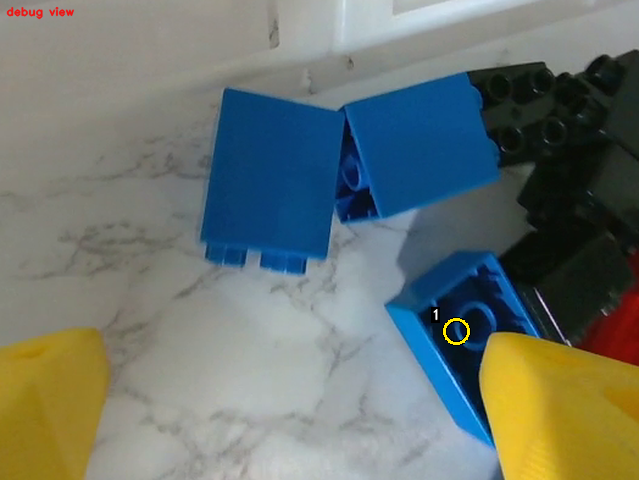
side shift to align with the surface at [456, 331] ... Right: 0.05 m
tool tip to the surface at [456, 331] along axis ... 0.03 m
